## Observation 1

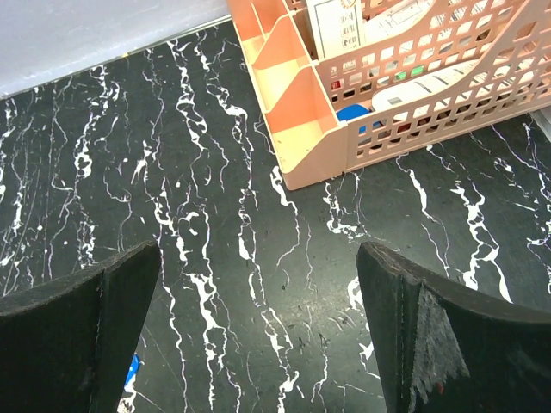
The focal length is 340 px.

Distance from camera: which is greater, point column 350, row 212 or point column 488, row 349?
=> point column 350, row 212
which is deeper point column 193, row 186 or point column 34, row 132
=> point column 34, row 132
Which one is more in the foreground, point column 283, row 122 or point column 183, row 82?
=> point column 283, row 122
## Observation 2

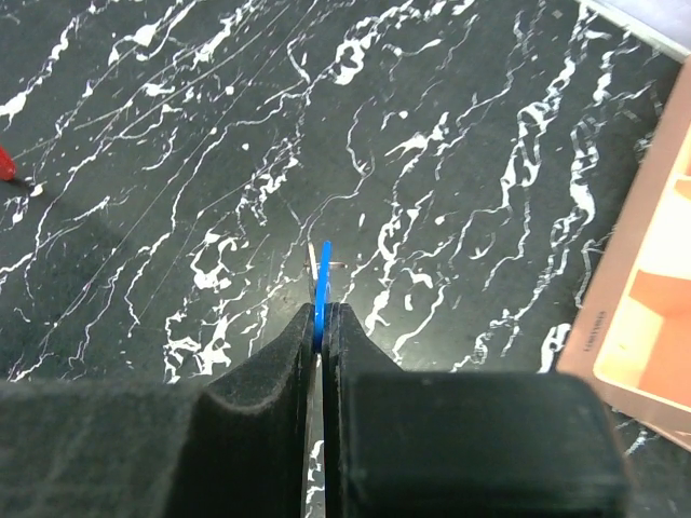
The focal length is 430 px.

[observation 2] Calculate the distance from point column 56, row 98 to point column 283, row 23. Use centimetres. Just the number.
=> 18.0
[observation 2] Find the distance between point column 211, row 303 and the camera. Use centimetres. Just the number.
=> 28.8
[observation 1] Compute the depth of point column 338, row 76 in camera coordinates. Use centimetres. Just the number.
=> 36.0
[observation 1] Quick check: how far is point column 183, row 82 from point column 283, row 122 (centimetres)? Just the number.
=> 18.1
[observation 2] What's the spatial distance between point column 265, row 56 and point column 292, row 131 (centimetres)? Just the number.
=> 6.8
